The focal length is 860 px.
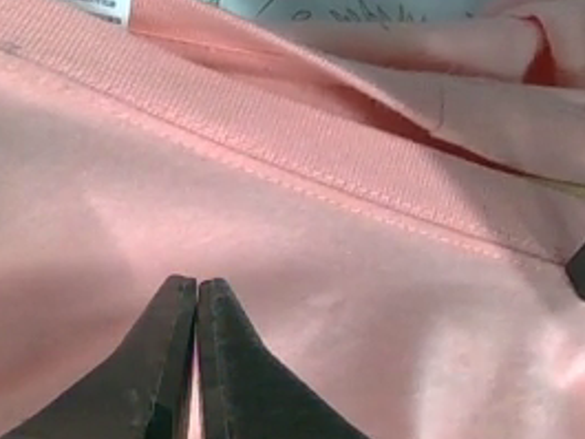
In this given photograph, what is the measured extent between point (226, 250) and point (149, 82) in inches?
1.77

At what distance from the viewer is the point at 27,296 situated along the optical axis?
0.199 metres

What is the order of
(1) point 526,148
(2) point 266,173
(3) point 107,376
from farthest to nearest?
(1) point 526,148, (2) point 266,173, (3) point 107,376

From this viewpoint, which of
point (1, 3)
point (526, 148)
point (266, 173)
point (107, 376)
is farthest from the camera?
point (526, 148)

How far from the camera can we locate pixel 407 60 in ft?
0.788

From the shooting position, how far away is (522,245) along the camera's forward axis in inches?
9.22

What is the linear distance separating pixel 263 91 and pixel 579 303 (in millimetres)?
104

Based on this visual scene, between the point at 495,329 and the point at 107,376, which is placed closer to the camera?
the point at 107,376

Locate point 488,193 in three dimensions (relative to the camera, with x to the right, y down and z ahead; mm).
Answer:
(51, -7, 231)

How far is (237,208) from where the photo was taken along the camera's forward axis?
21.1cm

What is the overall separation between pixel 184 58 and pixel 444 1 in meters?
0.092

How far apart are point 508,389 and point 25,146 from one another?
13.8 cm

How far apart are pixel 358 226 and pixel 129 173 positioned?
60 millimetres

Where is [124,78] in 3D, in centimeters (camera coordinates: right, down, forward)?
(-4.0, -3.4, 20.1)

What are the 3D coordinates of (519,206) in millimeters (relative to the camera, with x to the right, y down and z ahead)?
(60, -4, 234)

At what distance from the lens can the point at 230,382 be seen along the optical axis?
9.8 centimetres

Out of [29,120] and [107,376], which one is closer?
[107,376]

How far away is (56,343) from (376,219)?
8.6 cm

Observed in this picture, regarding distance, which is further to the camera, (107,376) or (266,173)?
(266,173)

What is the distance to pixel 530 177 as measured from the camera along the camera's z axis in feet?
0.783

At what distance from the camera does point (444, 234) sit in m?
0.228

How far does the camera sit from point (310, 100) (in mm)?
225

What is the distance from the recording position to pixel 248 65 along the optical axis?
220mm
